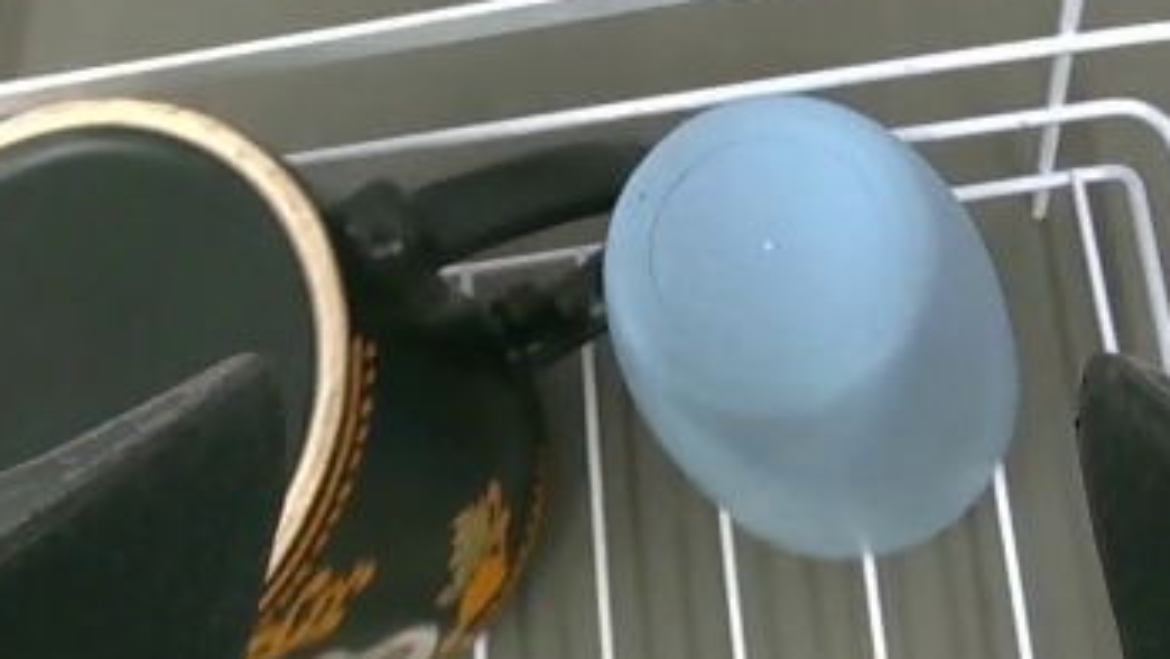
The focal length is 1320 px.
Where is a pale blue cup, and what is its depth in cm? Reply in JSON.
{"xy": [801, 327], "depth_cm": 19.7}
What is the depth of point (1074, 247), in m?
0.317
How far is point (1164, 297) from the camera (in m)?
0.310
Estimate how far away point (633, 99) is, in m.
0.352
